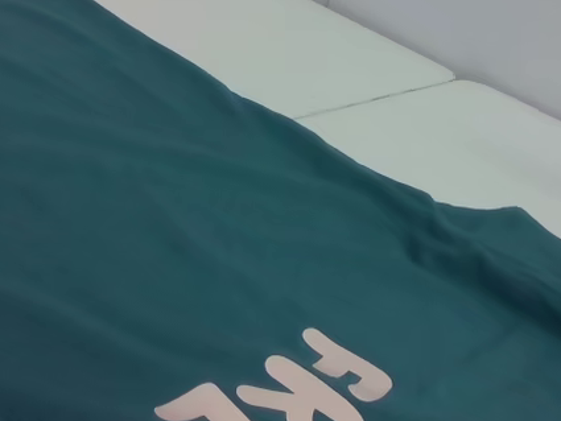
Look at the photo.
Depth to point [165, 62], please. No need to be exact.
From the lens, point [165, 62] is about 24 inches away.

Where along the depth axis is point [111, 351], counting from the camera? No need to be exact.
Seen from the camera, point [111, 351] lies at a depth of 13 inches.

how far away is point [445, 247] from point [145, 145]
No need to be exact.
Point [445, 247] lies at a distance from point [145, 145] of about 7 inches.

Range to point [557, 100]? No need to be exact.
The distance between the lens and point [557, 100] is 31 inches.

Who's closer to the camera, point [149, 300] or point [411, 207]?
Out of point [149, 300] and point [411, 207], closest to the camera is point [149, 300].

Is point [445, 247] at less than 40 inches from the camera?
Yes.

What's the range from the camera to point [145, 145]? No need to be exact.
Seen from the camera, point [145, 145] lies at a depth of 19 inches.

